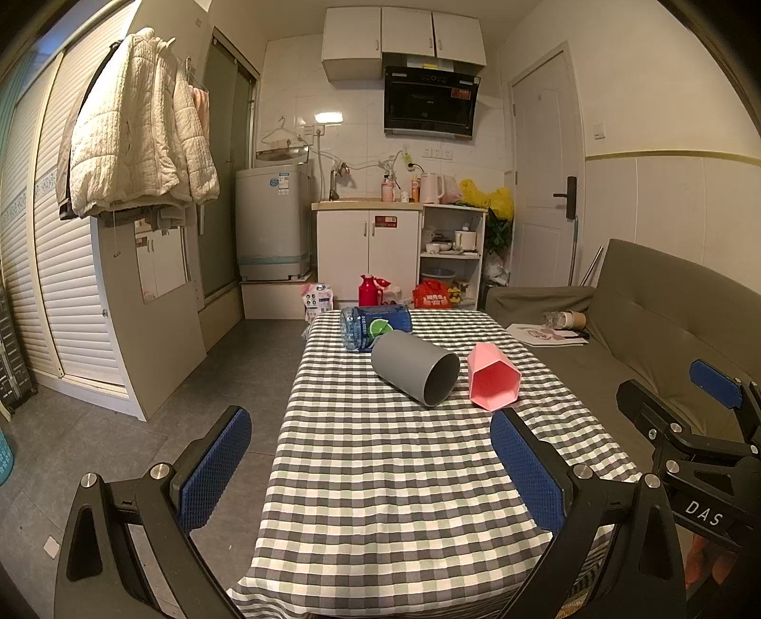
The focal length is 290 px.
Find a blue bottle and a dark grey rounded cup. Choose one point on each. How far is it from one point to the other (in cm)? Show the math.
Blue bottle: pixel (363, 325), depth ≈ 45.7 cm
Dark grey rounded cup: pixel (421, 368), depth ≈ 32.8 cm
Difference in the image plane ≈ 8.5 cm
Depth difference = 45.7 - 32.8 = 12.9 cm
Distance = sqrt(difference in the image plane^2 + depth difference^2) = sqrt(8.5^2 + 12.9^2) = 15.4 cm
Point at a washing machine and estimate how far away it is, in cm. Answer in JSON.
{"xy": [273, 205], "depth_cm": 174.2}
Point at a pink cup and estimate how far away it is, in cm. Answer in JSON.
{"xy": [492, 377], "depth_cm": 34.8}
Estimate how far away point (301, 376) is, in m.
0.405
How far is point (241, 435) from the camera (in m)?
0.098
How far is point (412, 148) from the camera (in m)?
2.054
